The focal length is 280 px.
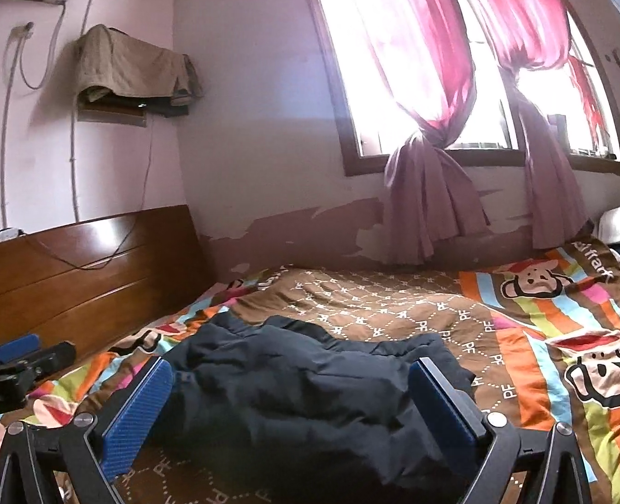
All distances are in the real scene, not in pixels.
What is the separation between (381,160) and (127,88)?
3.900 ft

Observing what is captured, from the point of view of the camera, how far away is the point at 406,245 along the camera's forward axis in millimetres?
1145

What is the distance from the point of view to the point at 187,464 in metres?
0.292

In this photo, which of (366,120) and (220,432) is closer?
(220,432)

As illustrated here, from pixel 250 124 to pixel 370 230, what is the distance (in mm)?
791

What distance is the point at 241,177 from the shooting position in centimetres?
139.2

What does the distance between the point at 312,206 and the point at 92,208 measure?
0.994m

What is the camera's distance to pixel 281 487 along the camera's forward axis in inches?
9.70

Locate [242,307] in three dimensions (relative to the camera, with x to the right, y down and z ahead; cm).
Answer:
(-24.2, 19.6, 98.3)

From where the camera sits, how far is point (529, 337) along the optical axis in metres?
0.435

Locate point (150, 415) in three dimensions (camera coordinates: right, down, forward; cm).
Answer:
(-6.0, 6.1, 8.1)

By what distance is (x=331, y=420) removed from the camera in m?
0.279

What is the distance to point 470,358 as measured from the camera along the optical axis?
455 millimetres

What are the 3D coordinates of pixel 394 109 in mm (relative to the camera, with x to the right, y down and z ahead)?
(388, -649, 1132)

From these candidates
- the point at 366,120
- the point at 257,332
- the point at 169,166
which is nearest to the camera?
the point at 257,332

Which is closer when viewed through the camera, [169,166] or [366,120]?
[366,120]

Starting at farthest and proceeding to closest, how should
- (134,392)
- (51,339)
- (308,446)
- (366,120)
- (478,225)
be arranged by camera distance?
(366,120) > (478,225) > (51,339) > (308,446) > (134,392)

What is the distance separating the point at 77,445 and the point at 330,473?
272 mm

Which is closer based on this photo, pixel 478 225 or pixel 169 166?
pixel 478 225

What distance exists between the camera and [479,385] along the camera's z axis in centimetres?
37.4

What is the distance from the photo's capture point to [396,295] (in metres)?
0.907

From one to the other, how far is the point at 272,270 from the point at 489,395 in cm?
101.0

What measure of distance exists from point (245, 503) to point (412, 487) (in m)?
0.206
